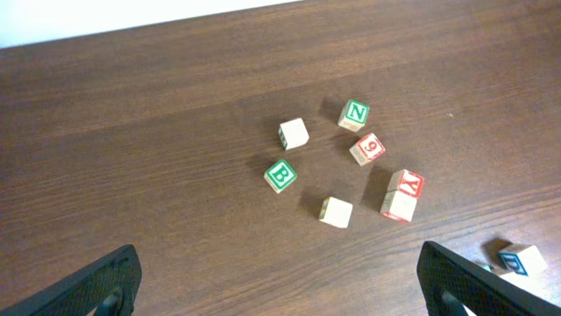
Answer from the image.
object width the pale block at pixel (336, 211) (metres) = 0.04
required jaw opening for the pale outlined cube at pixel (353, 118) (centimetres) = 3
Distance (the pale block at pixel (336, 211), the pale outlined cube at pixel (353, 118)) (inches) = 5
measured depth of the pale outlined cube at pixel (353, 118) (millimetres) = 393
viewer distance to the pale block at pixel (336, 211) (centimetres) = 36
